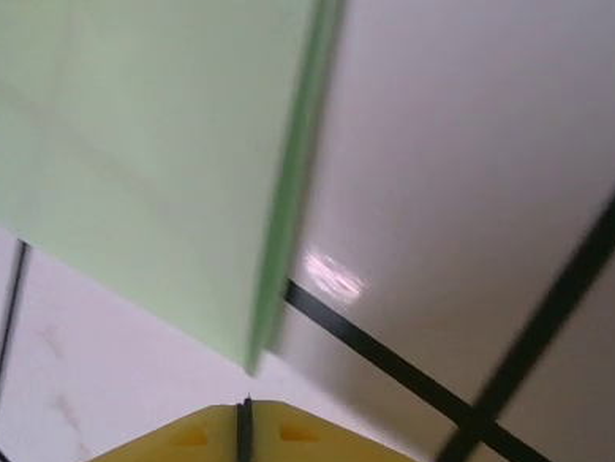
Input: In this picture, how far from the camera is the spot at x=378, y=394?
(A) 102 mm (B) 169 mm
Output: A
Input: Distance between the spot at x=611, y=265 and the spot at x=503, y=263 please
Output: 13 mm
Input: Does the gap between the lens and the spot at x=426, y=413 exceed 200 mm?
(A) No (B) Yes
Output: A
